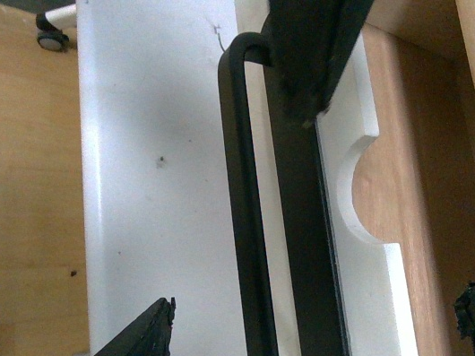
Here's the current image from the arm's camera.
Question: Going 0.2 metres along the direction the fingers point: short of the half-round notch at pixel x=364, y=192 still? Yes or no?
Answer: no

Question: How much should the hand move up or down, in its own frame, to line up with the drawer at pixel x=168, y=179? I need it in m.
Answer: down by 0.049

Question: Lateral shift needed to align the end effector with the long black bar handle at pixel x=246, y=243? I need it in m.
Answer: left by 0.019

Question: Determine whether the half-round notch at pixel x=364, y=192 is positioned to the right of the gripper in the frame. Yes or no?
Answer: yes

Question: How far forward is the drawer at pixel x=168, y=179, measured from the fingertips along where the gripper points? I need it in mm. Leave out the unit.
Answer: 194

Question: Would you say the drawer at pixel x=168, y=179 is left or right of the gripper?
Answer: left

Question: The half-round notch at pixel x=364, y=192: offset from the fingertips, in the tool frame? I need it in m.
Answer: right by 0.048, then down by 0.029, then forward by 0.129

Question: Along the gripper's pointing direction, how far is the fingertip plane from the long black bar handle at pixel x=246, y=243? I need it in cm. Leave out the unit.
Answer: 3.9

